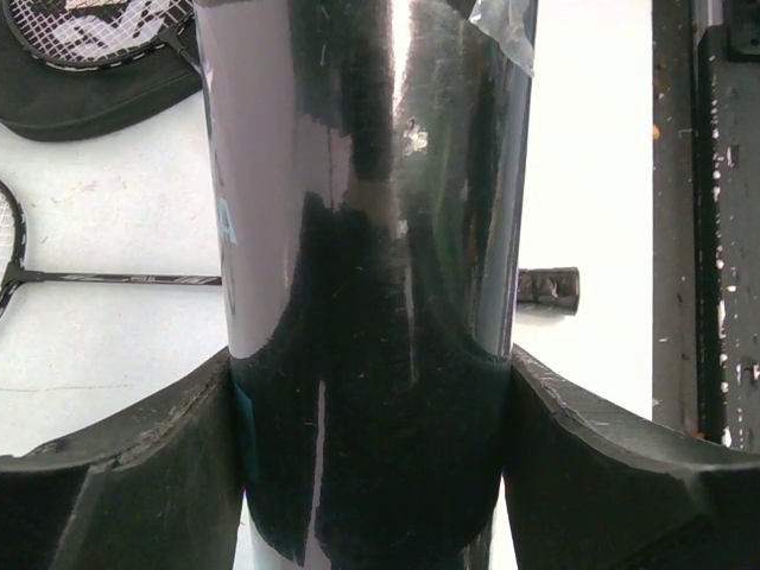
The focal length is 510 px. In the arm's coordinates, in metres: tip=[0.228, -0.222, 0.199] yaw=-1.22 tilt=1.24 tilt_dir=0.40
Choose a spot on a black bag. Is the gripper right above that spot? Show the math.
Black bag: at (51, 103)
Going straight down, the gripper lands at: (376, 347)
Error right in the image ≈ -0.301 m
Error up in the image ≈ 0.258 m
Image right, in the arm's axes = (cos(yaw), sin(yaw)) = (cos(-1.22), sin(-1.22)) = (0.344, -0.939)
Image up, in the arm's axes = (-sin(yaw), cos(yaw)) = (0.939, 0.344)
Move = error right * image right + error up * image up = -0.301 * (0.344, -0.939) + 0.258 * (0.939, 0.344) = (0.139, 0.371) m
Target = tip + move = (0.228, -0.222) + (0.139, 0.371) = (0.367, 0.149) m
Distance to move = sqrt(0.139^2 + 0.371^2) = 0.396 m
Lined up (within 0.02 m)? 0.396 >= 0.02, so no
